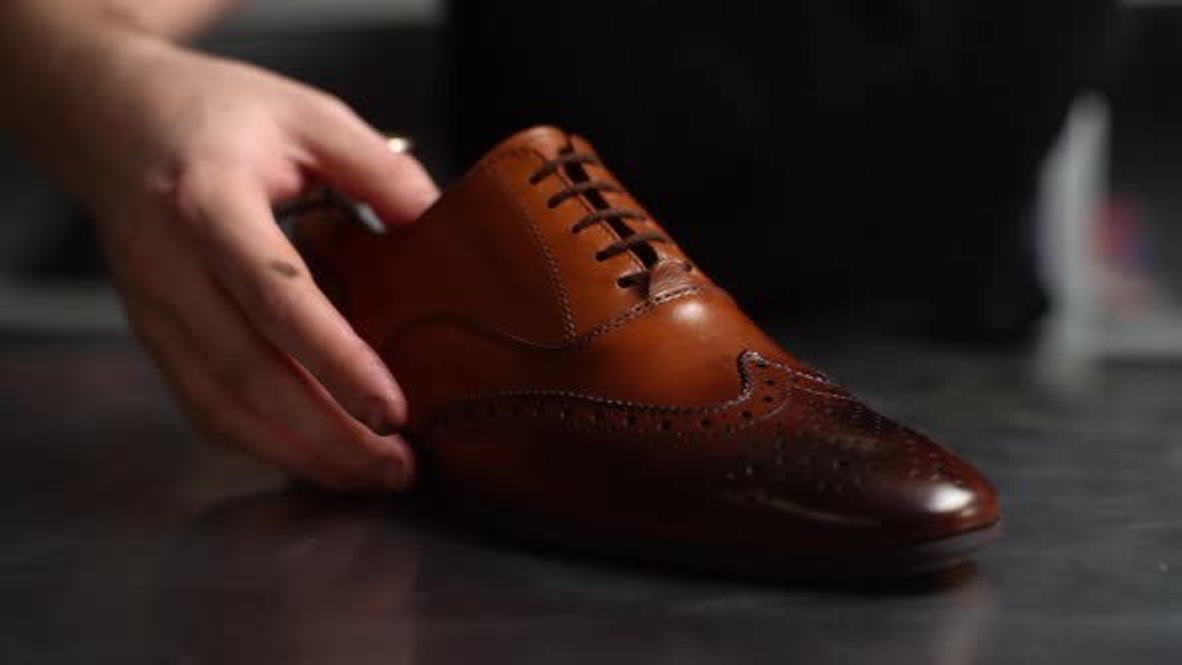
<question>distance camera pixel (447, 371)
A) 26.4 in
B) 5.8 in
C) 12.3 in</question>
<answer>A</answer>
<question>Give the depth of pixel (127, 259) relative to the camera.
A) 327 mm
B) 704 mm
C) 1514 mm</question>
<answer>B</answer>
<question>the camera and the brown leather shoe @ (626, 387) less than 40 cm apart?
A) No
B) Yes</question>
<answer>A</answer>
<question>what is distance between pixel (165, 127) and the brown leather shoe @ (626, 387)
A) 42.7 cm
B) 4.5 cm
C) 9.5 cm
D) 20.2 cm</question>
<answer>D</answer>
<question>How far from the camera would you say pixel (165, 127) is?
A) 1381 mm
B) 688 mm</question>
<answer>B</answer>
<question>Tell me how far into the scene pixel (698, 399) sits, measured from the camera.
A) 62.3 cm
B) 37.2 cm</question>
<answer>A</answer>
